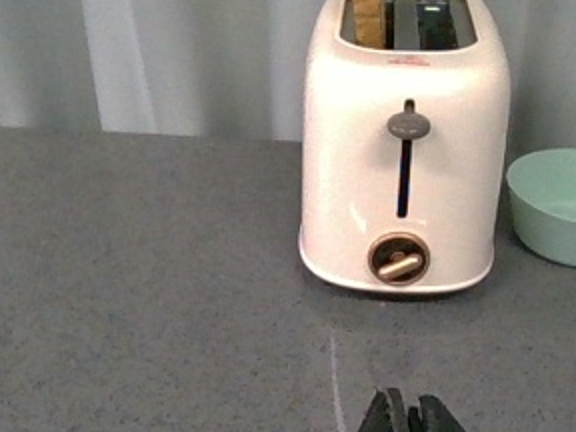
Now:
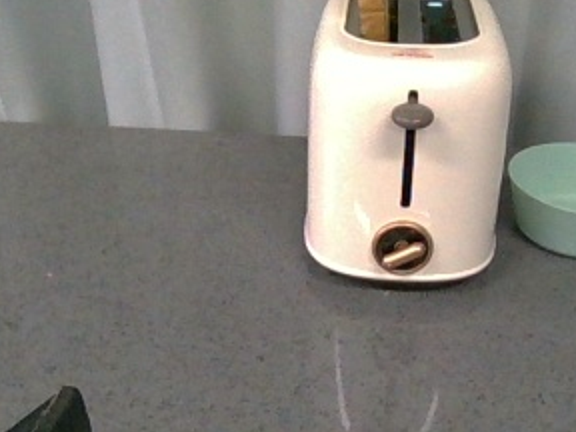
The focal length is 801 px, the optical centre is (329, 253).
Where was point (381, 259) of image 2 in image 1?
[377, 270]
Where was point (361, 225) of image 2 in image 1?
[356, 235]
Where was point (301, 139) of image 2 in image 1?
[296, 145]
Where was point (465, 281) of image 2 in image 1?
[462, 292]
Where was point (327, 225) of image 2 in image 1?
[322, 234]
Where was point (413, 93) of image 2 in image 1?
[409, 101]
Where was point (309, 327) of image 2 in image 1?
[303, 339]
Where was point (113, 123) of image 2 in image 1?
[105, 127]
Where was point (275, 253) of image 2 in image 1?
[269, 262]
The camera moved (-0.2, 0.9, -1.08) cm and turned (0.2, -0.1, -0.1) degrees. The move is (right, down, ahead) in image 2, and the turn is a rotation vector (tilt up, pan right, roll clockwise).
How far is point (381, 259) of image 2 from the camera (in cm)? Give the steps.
Match in image 1: (377, 270)
Lens distortion: small
With the camera's turn undone = (377, 270) rotated by (-0.2, 0.1, 0.1) degrees = (378, 273)
Disparity in y = 273 − 259 = 14 px
Pixels from centre = 273 − 253 = 20 px
Depth = (focal length × move down − pixels from centre × move ahead) / disparity = (801 × 0.9 − 20 × (-1.08)) / 14 = (720.9 − (-21.6)) / 14 = 742.5 / 14 = 53.0 cm
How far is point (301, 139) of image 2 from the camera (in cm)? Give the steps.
Match in image 1: (296, 145)
Lens distortion: small
With the camera's turn undone = (296, 145) rotated by (-0.2, 0.1, 0.1) degrees = (298, 148)
Disparity in y = 148 − 139 = 9 px, too small to triangulate
Depth ≈ 78.6 cm
